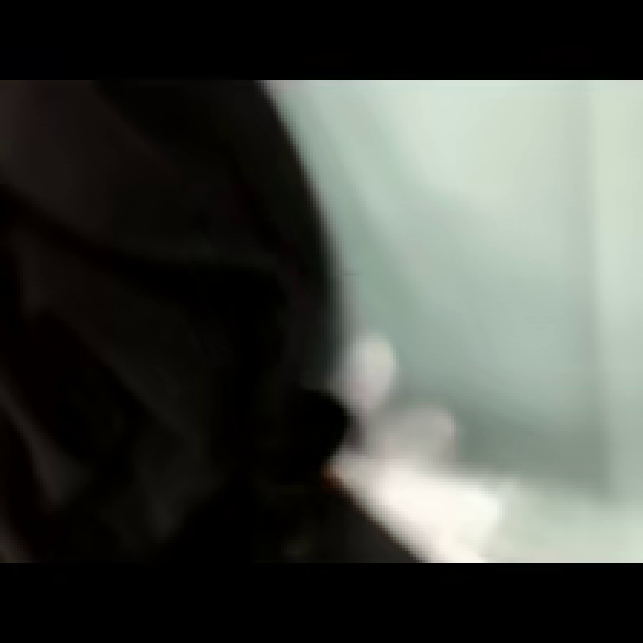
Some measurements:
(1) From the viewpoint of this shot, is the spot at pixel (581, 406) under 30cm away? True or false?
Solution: True.
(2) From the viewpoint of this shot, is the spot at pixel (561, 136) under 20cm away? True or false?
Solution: True.
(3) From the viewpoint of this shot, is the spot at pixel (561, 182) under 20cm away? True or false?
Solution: True.
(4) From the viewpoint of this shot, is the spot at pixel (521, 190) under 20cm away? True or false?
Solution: True.
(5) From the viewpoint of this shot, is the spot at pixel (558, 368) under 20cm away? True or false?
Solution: True.
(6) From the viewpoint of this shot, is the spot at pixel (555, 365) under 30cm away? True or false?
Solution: True.
